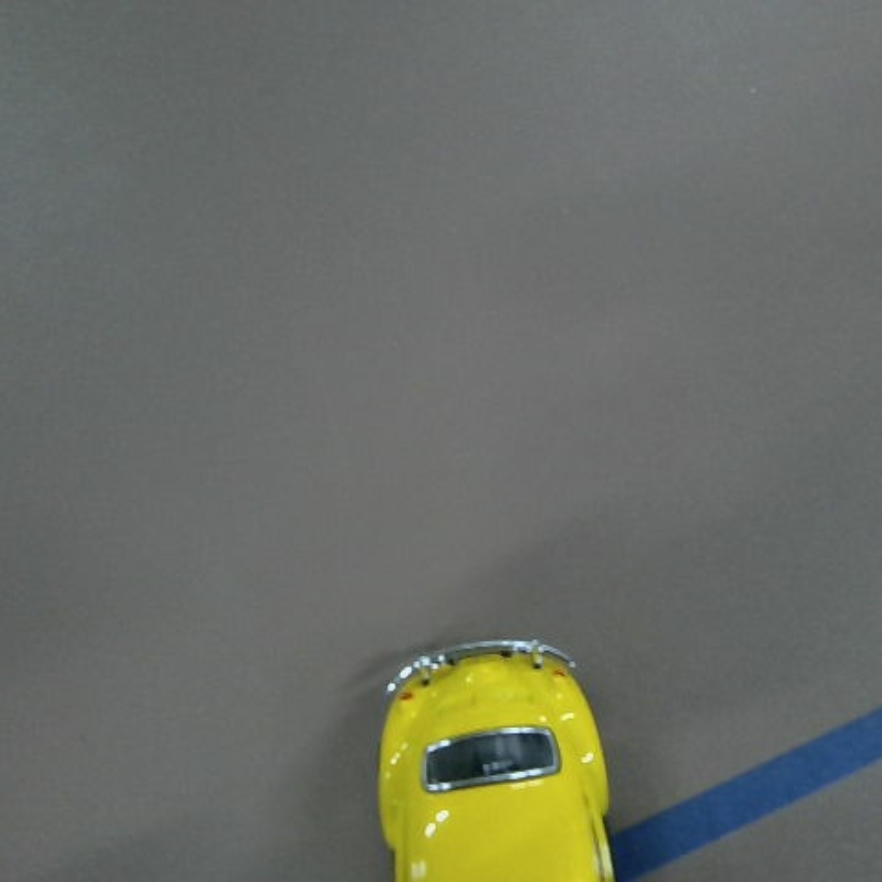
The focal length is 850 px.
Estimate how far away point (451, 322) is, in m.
0.227
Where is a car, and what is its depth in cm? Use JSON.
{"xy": [493, 781], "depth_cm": 16.0}
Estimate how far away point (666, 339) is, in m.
0.228
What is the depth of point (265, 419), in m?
0.217
